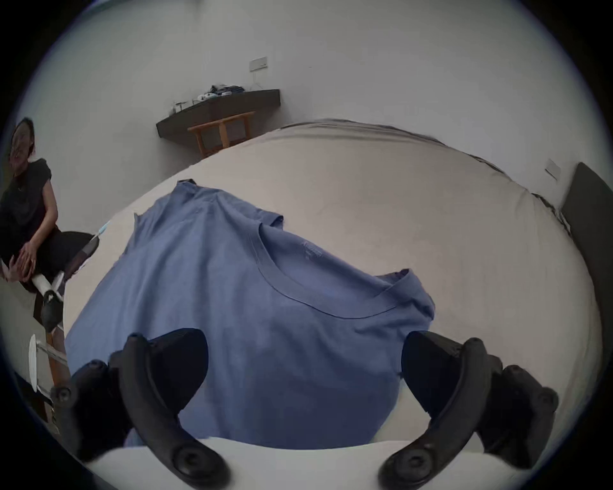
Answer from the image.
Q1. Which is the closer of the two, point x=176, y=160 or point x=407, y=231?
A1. The closer one is point x=407, y=231.

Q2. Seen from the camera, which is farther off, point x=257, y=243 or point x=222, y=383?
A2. Farther: point x=257, y=243

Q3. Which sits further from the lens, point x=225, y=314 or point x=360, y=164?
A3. That's point x=360, y=164.

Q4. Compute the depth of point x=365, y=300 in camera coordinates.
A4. Its depth is about 16.5 centimetres.

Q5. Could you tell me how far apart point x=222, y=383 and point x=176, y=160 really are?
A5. roughly 184.5 centimetres

